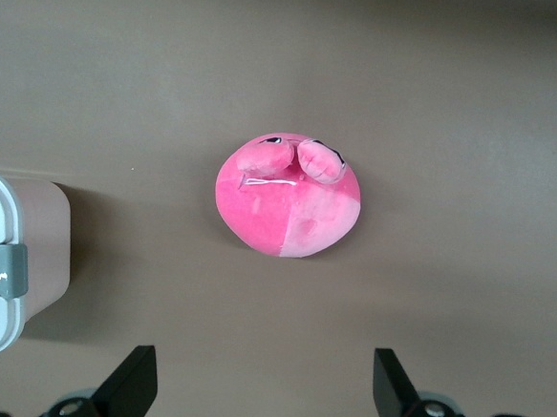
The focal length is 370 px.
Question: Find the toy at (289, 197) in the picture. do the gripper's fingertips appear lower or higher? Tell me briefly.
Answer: The gripper's fingertips are lower in the picture.

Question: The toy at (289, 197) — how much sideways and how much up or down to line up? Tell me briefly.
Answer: 0.8 cm right and 5.9 cm up, roughly.

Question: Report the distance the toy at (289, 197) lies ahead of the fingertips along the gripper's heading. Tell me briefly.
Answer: 26.0 cm or so.

